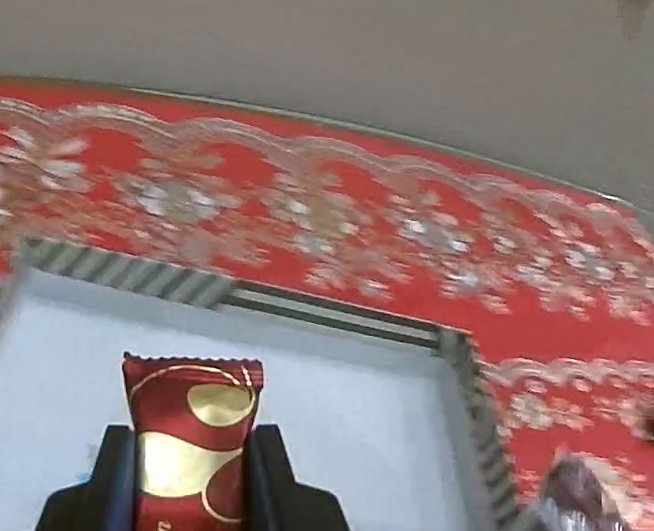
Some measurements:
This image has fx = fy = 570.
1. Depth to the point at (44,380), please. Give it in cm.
It's 21 cm away.
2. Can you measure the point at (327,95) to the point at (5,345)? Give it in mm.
Roughly 435 mm in a straight line.
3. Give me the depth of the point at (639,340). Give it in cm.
It's roughly 45 cm from the lens.
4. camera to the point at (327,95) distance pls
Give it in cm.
Close to 57 cm.
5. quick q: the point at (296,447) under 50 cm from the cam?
Yes
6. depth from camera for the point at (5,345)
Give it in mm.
Estimated at 214 mm.
